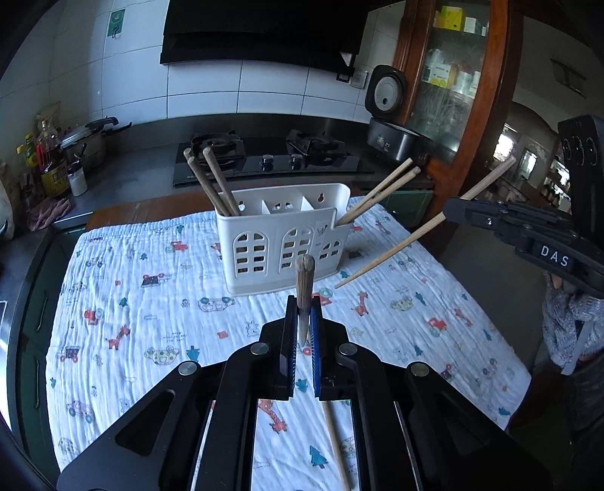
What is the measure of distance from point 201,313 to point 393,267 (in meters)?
0.36

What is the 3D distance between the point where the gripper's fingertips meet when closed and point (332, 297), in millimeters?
237

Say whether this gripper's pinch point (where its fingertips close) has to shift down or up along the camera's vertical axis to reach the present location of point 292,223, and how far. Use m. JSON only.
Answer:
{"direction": "up", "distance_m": 0.059}

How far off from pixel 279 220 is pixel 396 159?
2.899 feet

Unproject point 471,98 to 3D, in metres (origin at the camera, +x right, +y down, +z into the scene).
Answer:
(0.793, -0.692, 0.730)

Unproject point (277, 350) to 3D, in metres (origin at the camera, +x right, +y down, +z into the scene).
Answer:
(-0.011, 0.041, 0.084)

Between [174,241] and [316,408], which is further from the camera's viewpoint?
[174,241]

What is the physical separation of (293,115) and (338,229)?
3.035 feet

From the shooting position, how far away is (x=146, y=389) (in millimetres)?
190

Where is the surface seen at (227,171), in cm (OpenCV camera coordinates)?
(-24.3, -22.7, 68.0)

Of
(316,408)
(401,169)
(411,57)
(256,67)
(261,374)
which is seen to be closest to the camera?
(261,374)

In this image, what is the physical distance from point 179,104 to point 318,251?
0.94 metres

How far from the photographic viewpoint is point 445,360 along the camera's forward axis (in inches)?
11.12

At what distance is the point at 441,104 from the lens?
2.918 ft

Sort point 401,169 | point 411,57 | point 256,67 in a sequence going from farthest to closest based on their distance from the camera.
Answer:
point 411,57 > point 256,67 > point 401,169

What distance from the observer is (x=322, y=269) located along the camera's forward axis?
37.1 cm

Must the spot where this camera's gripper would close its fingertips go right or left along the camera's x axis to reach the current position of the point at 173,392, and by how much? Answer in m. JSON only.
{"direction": "left", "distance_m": 0.041}

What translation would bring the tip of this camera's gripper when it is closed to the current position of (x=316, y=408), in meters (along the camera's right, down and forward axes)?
(0.014, 0.156, 0.091)

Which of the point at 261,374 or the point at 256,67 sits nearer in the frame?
the point at 261,374

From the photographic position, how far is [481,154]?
31.33 inches

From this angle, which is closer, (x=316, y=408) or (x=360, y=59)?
(x=316, y=408)

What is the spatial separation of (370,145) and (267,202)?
90.3 centimetres

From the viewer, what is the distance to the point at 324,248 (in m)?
0.34

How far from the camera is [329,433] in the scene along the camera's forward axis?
19.7 cm

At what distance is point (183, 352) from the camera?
244 millimetres

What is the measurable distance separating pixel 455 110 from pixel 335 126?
658 millimetres

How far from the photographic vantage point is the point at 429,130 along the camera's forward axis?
1.01 meters
